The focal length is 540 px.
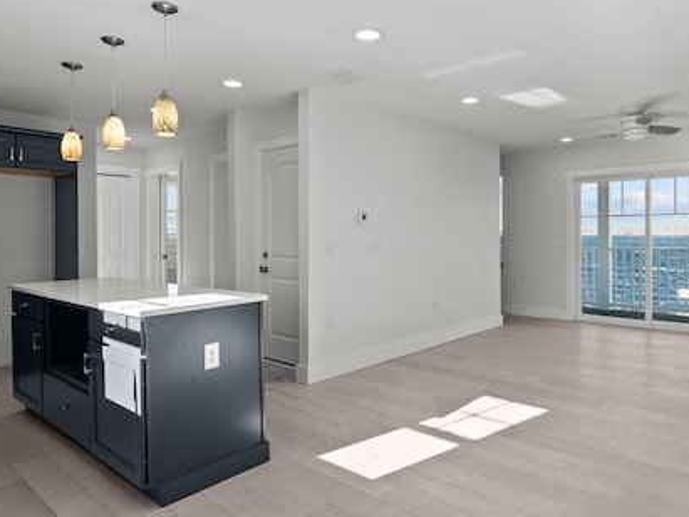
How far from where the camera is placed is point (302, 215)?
476cm

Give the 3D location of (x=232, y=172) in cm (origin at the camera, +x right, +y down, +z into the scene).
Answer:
(-111, -87, 546)

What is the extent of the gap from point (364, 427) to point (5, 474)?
204 cm

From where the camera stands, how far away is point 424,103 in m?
5.08

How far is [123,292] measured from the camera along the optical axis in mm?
3402

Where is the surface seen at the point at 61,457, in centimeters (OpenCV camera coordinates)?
(-163, 115, 329)

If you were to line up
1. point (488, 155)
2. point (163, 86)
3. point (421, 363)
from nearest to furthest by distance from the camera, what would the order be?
point (163, 86), point (421, 363), point (488, 155)

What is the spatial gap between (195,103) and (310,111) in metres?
1.19

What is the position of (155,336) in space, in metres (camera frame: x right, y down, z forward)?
(-0.91, 0.37, 2.70)

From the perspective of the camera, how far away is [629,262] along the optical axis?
281 inches

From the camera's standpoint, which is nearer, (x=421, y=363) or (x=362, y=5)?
(x=362, y=5)

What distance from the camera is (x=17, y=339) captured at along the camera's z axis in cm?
410

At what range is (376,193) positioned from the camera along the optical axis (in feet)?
17.6

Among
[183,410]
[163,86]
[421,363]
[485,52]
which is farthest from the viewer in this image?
[421,363]

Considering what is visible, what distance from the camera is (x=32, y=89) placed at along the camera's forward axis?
15.3 ft

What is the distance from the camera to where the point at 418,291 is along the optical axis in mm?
5923

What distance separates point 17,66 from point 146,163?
355 centimetres

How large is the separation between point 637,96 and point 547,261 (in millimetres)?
3446

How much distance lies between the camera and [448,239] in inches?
252

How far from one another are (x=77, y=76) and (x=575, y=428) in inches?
174

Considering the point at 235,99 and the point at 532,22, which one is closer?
the point at 532,22

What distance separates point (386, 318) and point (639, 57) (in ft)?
10.5

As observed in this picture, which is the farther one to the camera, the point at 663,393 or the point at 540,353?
the point at 540,353
